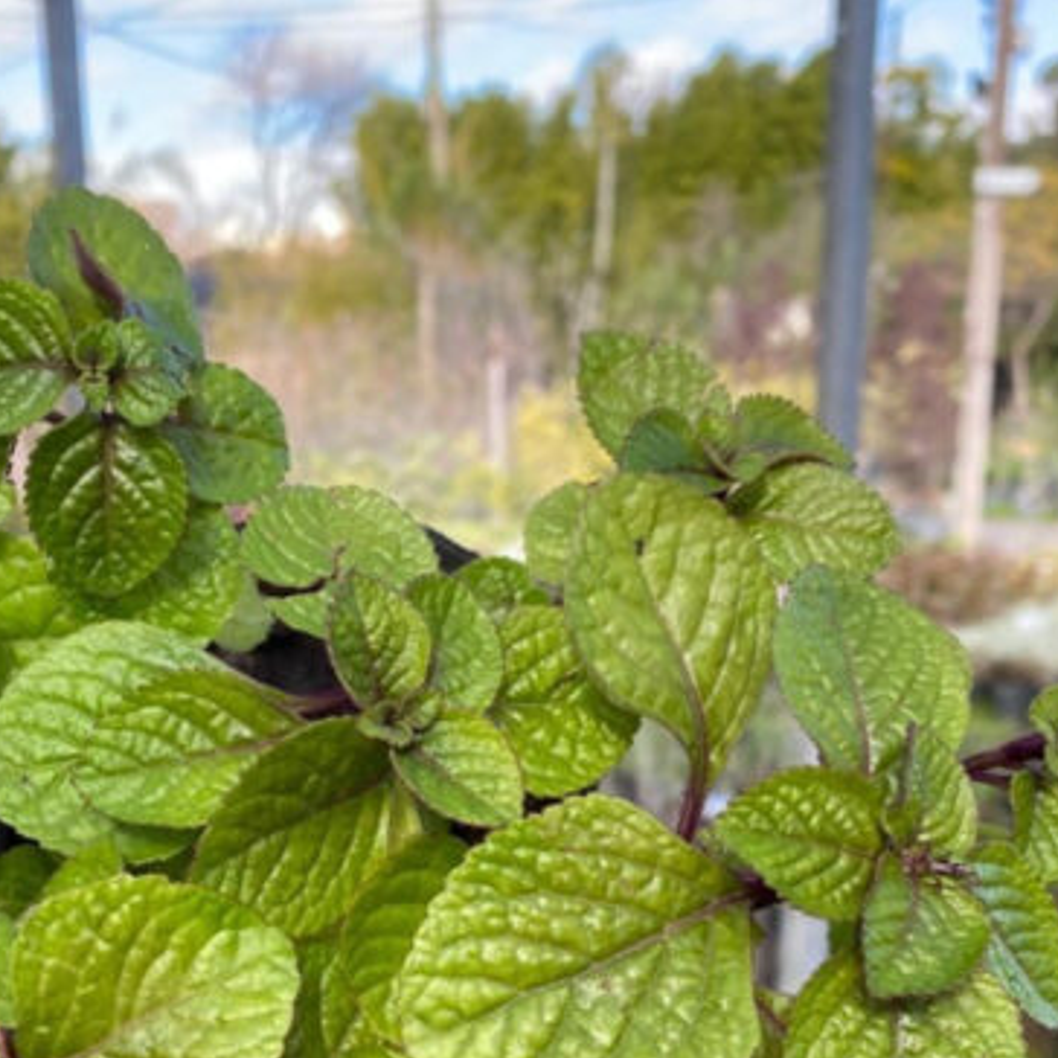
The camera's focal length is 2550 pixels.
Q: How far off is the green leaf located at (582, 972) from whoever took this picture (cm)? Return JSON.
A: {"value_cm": 59.4}
